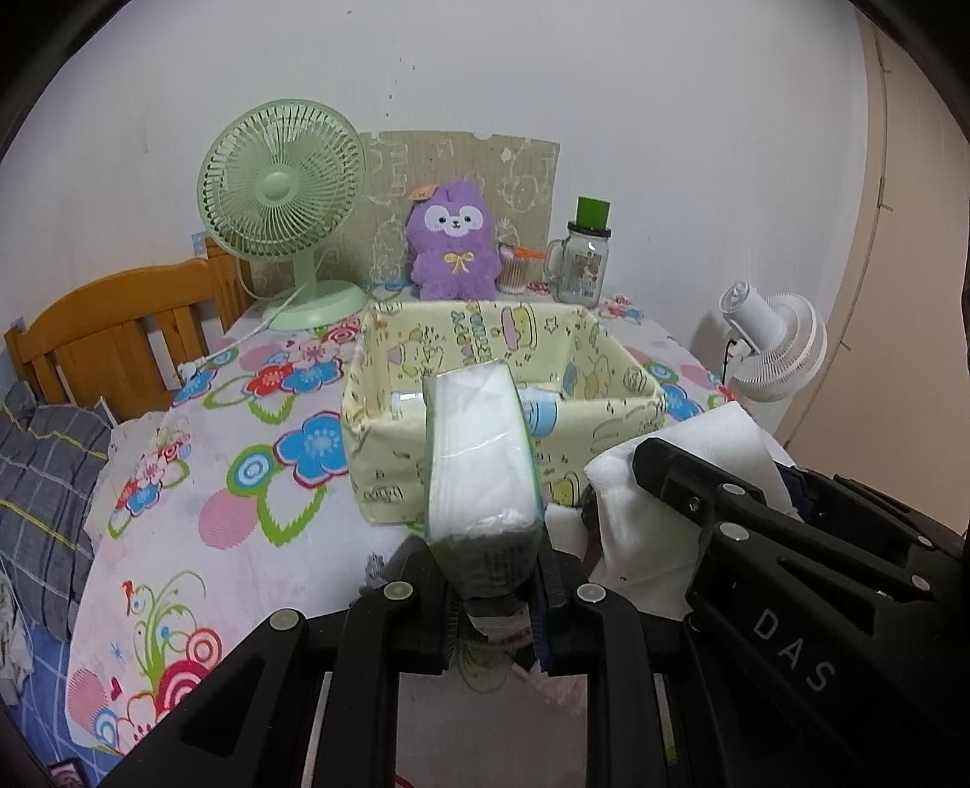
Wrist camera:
> If the image were flipped vertically, which would be further left, the tissue pack or the ribbed green desk fan? Format: JSON
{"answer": "the ribbed green desk fan"}
> Nudging the ribbed green desk fan so it sits nearer the image's vertical centre line means moving it which way, right or left? Format: JSON
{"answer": "right"}
> Suppose the ribbed green desk fan and the fuzzy purple plush toy traded spots. Would the ribbed green desk fan then be farther from the camera than the fuzzy purple plush toy? Format: JSON
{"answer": "yes"}
